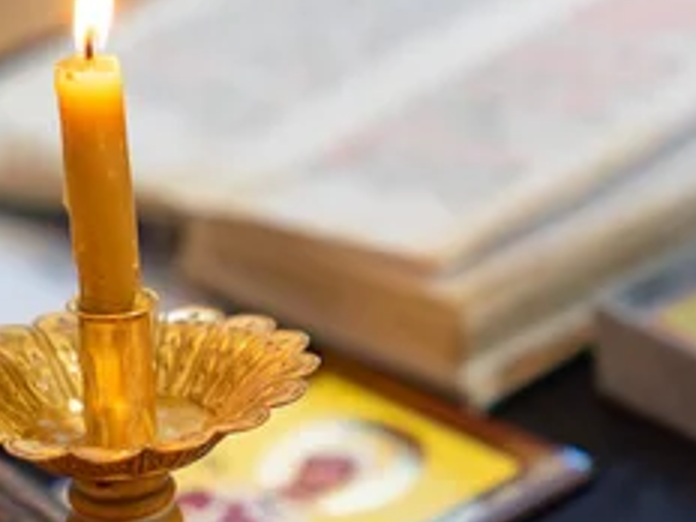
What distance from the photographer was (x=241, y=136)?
3.41ft

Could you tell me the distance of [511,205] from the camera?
914 mm

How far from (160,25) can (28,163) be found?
12 cm

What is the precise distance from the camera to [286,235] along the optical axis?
93cm

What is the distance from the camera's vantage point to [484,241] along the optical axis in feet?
2.98

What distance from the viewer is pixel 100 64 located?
58cm

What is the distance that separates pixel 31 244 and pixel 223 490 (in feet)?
0.88

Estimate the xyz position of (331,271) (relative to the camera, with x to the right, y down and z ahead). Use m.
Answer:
(-0.01, 0.00, 0.92)

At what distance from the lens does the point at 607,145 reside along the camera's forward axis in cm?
95

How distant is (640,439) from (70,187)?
345 mm

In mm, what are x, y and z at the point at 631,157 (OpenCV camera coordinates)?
(113, -41, 950)

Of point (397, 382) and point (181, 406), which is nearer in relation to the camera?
point (181, 406)

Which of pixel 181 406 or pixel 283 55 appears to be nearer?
pixel 181 406

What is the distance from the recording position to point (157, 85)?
1.09 m

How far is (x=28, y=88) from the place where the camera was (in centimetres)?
112

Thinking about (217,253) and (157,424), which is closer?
(157,424)

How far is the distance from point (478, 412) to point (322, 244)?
0.30 feet

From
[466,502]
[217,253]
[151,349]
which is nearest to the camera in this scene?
[151,349]

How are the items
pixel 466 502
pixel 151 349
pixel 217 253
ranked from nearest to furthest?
pixel 151 349 < pixel 466 502 < pixel 217 253

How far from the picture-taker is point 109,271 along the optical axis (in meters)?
0.58

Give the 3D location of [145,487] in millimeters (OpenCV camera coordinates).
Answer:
(-51, 57, 599)

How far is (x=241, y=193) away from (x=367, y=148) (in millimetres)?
58

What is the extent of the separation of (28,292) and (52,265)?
3 cm
